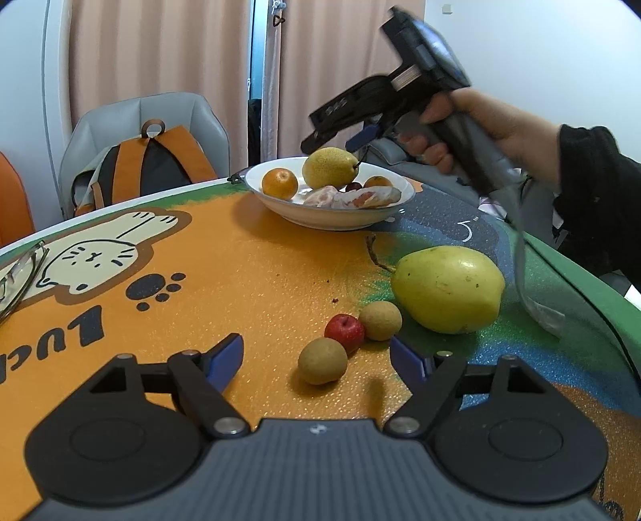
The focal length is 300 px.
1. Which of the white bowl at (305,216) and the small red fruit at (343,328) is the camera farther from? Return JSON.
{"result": "white bowl"}
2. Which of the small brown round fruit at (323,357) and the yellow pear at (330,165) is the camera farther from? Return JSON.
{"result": "yellow pear"}
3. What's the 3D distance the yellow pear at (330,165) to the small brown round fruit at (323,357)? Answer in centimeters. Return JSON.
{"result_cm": 26.4}
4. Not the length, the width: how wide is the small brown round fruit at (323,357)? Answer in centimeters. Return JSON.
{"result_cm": 2.7}
